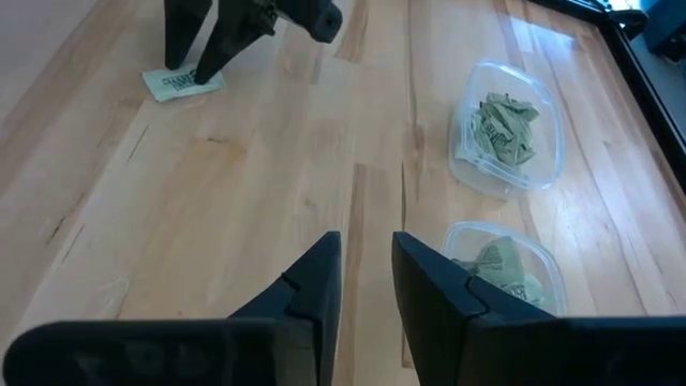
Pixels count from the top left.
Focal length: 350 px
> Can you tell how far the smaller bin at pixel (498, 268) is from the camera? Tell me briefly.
The smaller bin at pixel (498, 268) is at a depth of 22.3 cm.
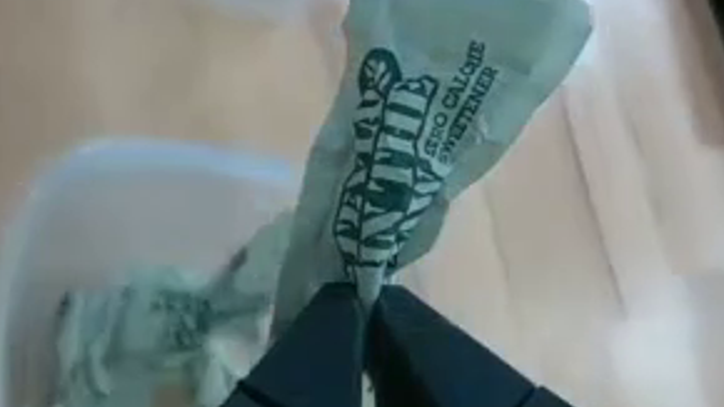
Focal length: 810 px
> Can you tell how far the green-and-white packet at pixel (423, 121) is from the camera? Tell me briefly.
The green-and-white packet at pixel (423, 121) is at a depth of 10.8 cm.
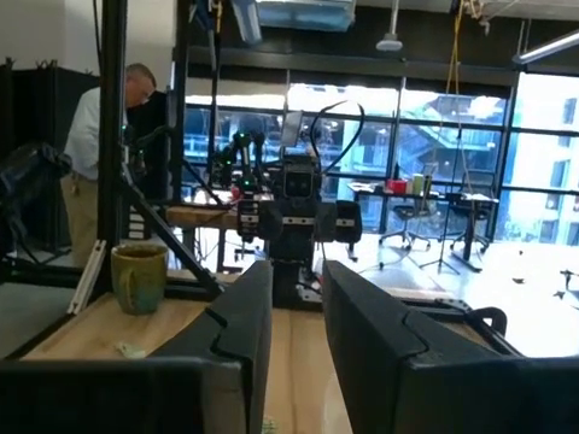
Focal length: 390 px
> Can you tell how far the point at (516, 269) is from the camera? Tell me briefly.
The point at (516, 269) is at a depth of 423.6 cm.
